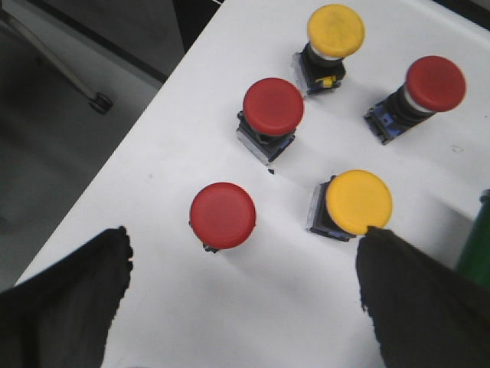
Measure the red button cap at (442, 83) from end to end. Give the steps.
Actual size ≈ 3.8 cm
Edges: (406, 83), (465, 83)
Apparent size = 465 - 406 = 59 px
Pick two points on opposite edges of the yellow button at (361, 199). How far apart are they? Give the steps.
Actual size ≈ 3.8 cm
Edges: (328, 212), (389, 190)
Apparent size = √((389 - 328)² + (212 - 190)²) = 65 px
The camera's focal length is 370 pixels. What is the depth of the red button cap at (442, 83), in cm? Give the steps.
Depth = focal length × actual size / apparent size = 370 × 3.8 / 59 = 23.8 cm
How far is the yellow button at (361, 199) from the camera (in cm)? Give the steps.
Depth = focal length × actual size / apparent size = 370 × 3.8 / 65 = 21.6 cm
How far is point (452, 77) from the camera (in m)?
0.24
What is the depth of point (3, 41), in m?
1.13
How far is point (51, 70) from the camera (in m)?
1.10
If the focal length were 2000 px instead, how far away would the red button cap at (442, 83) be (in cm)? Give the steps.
Depth = focal length × actual size / apparent size = 2000 × 3.8 / 59 = 128.8 cm
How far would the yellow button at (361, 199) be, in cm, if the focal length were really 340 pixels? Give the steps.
Depth = focal length × actual size / apparent size = 340 × 3.8 / 65 = 19.9 cm
